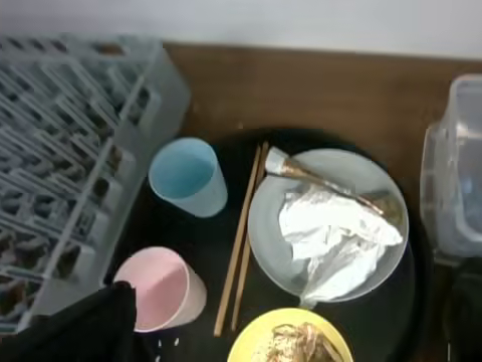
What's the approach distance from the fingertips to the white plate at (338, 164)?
~0.322 m
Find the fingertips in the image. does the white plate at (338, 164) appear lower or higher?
Higher
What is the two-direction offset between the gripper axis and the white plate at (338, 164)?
Right by 0.063 m and down by 0.086 m
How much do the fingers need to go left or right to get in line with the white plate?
Right by 0.063 m
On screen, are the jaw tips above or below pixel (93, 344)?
Above
